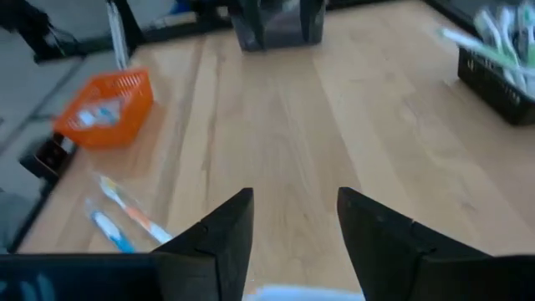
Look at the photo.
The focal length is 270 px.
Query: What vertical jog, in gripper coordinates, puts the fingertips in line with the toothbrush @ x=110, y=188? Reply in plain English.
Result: Move the gripper 12.3 cm down.
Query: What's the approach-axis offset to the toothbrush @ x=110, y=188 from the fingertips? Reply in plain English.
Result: The toothbrush @ x=110, y=188: 23.4 cm.
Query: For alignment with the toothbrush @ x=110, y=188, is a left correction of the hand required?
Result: Yes
